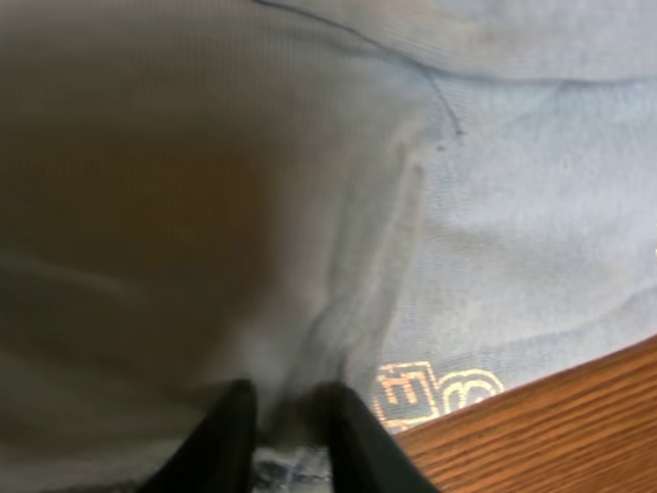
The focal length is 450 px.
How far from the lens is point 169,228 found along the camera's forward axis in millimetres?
86

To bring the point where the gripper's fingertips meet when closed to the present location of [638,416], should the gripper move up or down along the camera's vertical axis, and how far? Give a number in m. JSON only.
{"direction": "down", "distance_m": 0.019}

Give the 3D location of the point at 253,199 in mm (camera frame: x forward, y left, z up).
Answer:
(89, 15, 10)

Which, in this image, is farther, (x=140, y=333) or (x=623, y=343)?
(x=623, y=343)

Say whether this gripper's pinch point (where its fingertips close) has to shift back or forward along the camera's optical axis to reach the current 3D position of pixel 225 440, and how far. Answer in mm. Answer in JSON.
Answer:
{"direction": "back", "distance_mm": 27}

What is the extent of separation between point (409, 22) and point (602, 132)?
56mm

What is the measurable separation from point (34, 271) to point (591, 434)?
0.513 ft

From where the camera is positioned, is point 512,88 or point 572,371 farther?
point 572,371

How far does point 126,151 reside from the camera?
80 millimetres

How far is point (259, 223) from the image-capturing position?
9.1cm

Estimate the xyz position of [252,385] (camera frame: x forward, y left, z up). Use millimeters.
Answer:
(99, 17, -31)

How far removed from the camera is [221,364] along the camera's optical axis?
96 mm

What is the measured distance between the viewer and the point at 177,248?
0.087 m

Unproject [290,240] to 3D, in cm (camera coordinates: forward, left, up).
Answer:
(9.4, 0.8, 0.1)

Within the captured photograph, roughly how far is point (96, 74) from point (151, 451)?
79 millimetres

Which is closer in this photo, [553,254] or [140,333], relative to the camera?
[140,333]

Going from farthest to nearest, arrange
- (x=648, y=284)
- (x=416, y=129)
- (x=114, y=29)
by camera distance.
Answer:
1. (x=648, y=284)
2. (x=416, y=129)
3. (x=114, y=29)

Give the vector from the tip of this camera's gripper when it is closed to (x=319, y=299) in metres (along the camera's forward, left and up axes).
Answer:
(0.004, -0.006, 0.022)

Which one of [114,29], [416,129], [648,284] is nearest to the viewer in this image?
[114,29]

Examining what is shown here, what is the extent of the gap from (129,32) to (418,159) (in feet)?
0.201

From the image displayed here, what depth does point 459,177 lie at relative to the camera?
0.333 feet

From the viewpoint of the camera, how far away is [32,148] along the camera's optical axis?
7.5 cm

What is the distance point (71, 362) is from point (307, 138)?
6.6 centimetres

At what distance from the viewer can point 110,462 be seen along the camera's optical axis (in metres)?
0.094

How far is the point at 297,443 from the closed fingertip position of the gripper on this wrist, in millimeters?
16

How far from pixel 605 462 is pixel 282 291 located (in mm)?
123

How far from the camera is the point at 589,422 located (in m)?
0.137
